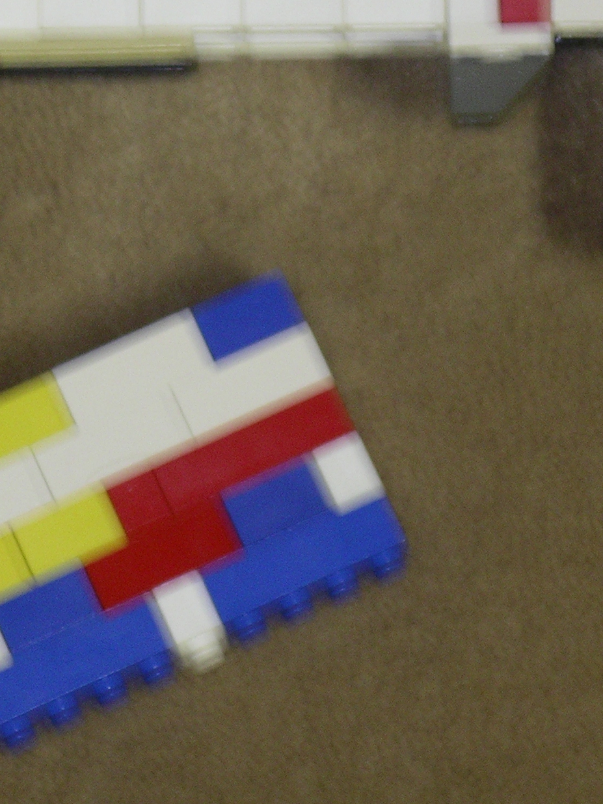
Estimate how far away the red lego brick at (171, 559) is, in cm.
120.9
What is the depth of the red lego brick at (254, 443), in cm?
119.7
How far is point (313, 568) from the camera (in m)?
1.202
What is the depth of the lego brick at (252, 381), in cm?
119.7
